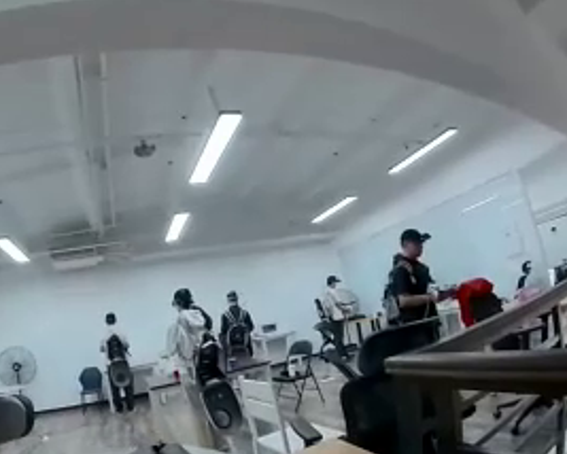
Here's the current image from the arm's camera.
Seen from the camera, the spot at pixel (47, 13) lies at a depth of 0.71 m.
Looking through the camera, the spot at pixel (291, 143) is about 5.06 m away.
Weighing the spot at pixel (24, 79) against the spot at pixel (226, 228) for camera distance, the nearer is the spot at pixel (24, 79).
